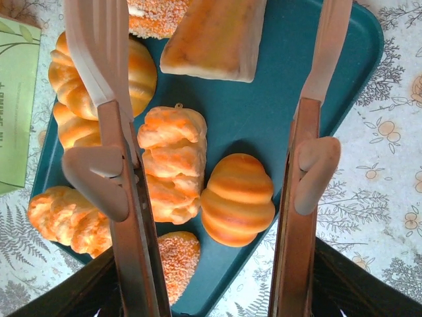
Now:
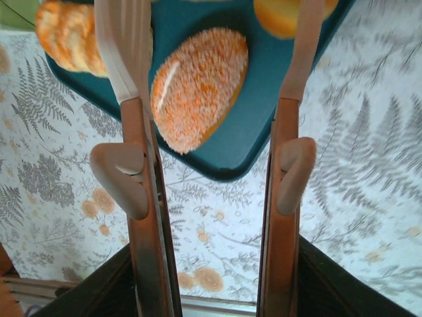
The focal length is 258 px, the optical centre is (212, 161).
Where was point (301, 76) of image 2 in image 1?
moved
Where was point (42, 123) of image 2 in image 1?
[16, 256]
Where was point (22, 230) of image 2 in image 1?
out of view
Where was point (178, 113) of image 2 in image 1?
hidden
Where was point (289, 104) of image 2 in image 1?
moved
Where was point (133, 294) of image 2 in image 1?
on the gripper
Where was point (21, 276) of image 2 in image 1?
out of view
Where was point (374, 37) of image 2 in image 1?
hidden
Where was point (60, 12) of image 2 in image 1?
[52, 208]
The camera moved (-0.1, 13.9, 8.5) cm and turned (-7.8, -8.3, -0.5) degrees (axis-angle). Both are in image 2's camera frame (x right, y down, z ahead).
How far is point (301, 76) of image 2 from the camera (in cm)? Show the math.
Same point in image 1: it moved, so can't triangulate
Depth ≈ 8.9 cm
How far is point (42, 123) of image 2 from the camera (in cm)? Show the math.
Same point in image 1: (16, 256)
Lens distortion: small
Corrected for the turn = (16, 256) rotated by (7.8, 8.3, 0.5) degrees = (75, 210)
Parallax in y = 210 − 123 = 87 px
Pixels from centre = 210 − 161 = 49 px
Depth = (focal length × move down − pixels from centre × move ahead) / parallax = (258 × 13.9 − 49 × 8.5) / 87 = (3586.2 − 416.5) / 87 = 3169.7 / 87 = 36.4 cm
